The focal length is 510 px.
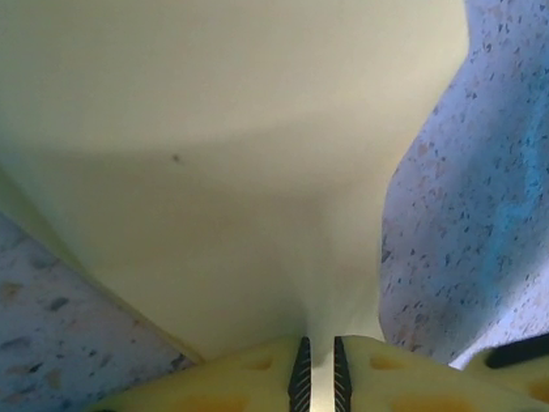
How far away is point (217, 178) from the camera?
0.224 ft

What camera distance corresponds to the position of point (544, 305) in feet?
0.605

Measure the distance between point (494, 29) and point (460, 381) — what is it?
71mm

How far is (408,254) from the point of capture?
0.110 m

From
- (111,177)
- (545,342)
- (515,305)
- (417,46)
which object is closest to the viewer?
(111,177)

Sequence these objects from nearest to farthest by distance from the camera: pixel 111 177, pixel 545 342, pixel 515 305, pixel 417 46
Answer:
pixel 111 177
pixel 417 46
pixel 545 342
pixel 515 305

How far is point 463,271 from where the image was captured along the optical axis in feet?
0.427

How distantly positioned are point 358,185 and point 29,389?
0.185 feet

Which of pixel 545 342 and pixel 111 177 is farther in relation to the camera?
pixel 545 342

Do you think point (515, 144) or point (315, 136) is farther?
point (515, 144)

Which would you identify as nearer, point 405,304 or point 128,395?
point 128,395

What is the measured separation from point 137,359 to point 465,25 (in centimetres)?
8.2

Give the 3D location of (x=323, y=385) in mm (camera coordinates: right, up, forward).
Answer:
(10, -36, 104)

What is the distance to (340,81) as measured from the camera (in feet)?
0.249

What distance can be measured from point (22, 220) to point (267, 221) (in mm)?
33

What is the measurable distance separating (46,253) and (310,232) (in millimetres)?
40

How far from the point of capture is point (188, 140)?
0.208 ft

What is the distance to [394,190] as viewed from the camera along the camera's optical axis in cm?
9.8

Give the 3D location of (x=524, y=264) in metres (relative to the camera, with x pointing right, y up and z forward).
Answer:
(0.080, -0.019, 0.157)

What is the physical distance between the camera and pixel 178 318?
0.244ft

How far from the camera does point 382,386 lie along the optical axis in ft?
0.231

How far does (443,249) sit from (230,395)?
68 millimetres

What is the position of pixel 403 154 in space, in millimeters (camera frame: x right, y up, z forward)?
(25, 10, 95)
